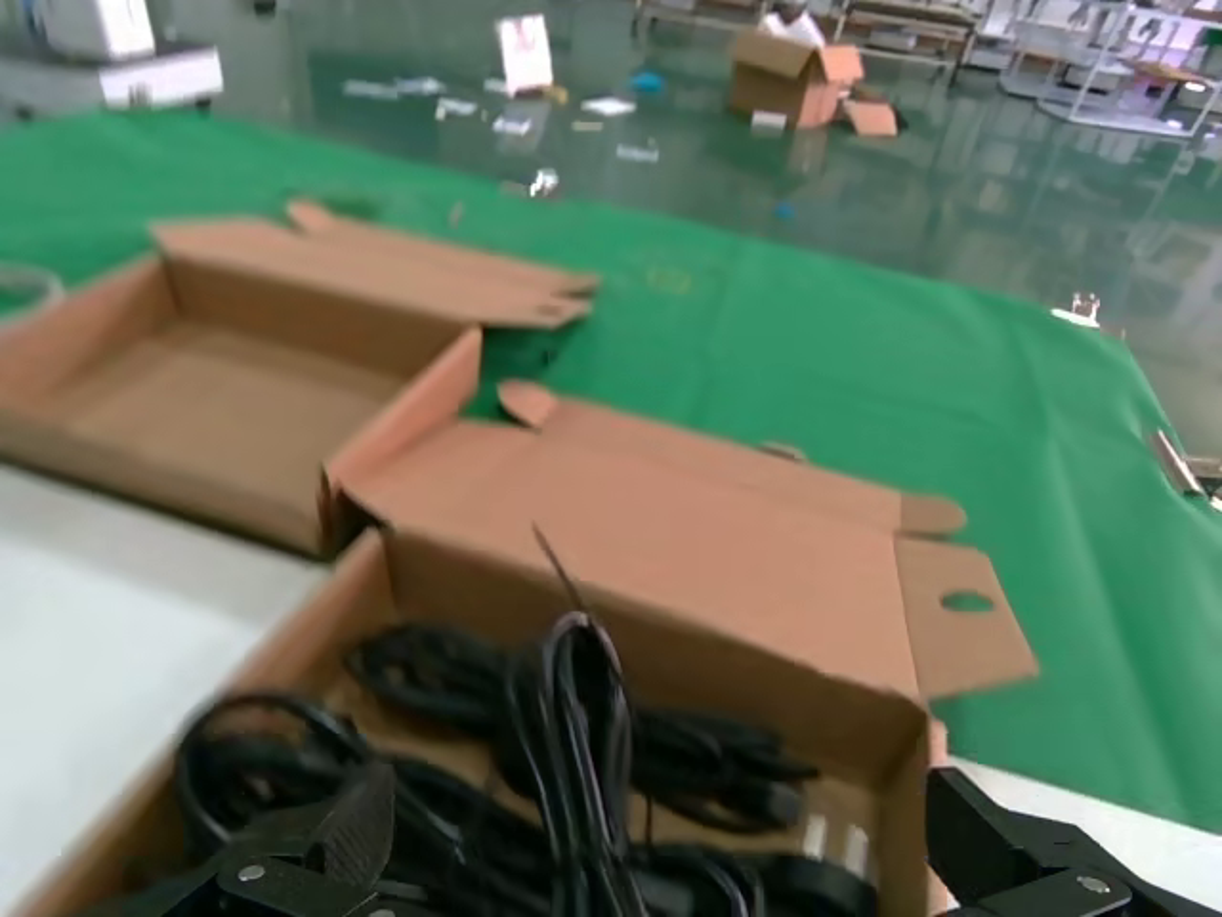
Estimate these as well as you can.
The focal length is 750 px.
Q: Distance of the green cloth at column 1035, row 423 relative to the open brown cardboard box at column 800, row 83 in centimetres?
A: around 386.6 centimeters
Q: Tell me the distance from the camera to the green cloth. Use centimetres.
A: around 58.1 centimeters
